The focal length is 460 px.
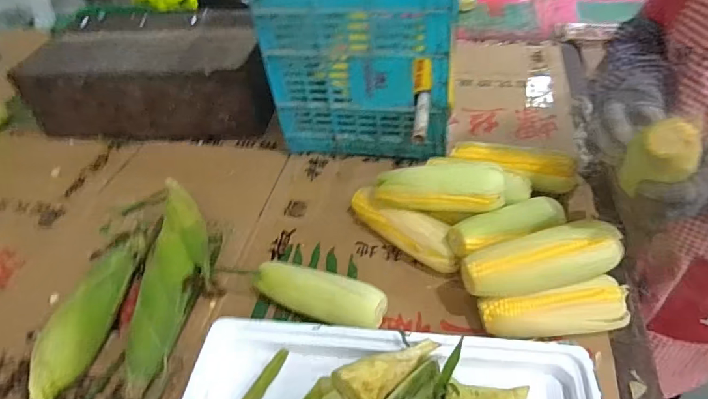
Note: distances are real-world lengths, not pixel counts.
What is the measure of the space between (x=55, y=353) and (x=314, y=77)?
541 millimetres

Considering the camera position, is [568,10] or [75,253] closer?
[75,253]

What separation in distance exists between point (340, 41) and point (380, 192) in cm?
24.8

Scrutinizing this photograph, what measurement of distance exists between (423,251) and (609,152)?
0.271 m

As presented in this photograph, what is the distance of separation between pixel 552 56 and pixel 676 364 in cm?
70.9

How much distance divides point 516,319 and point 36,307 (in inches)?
27.63

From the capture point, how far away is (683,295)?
710 mm

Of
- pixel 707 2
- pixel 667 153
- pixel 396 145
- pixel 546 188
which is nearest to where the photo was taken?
pixel 667 153

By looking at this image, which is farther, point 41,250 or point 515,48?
point 515,48

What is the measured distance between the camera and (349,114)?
31.85 inches

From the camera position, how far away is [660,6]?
2.180ft

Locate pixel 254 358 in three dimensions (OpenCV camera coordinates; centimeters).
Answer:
(-12.2, 19.5, 55.5)

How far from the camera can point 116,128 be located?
1.038 m

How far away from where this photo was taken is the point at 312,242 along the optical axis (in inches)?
29.12

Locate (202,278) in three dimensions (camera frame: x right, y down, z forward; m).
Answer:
(-0.221, 0.115, 0.663)

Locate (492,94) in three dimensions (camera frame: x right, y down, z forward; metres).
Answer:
(0.314, -0.236, 1.032)

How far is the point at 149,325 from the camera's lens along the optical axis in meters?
0.587

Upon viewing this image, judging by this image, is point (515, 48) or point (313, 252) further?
point (515, 48)

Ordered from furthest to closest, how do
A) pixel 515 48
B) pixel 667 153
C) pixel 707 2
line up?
1. pixel 515 48
2. pixel 707 2
3. pixel 667 153

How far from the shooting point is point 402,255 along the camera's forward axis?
27.56 inches

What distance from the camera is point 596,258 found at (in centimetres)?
54.3

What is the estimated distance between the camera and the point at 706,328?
2.360ft

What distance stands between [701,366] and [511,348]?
0.516m
